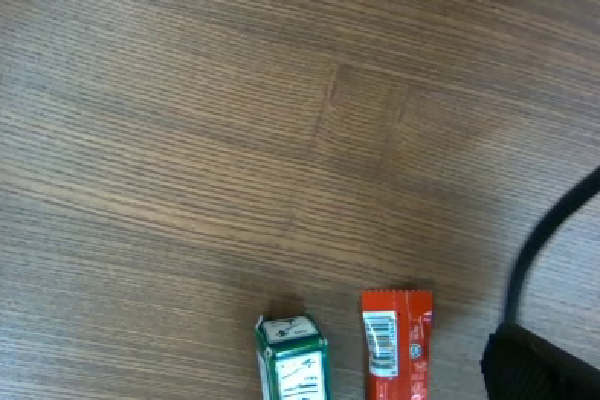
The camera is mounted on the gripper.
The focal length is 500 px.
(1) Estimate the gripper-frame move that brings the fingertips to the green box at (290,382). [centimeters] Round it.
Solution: 2 cm right; 11 cm down; 9 cm forward
